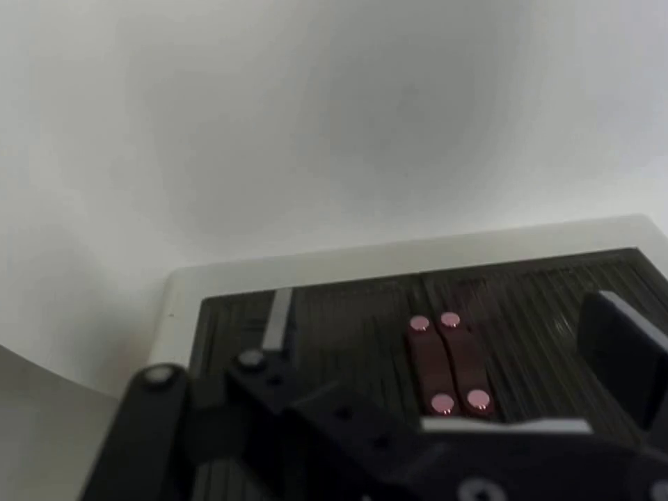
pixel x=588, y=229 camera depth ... 19 inches.
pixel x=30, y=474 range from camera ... 29 inches.
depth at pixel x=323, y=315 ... 18 inches.
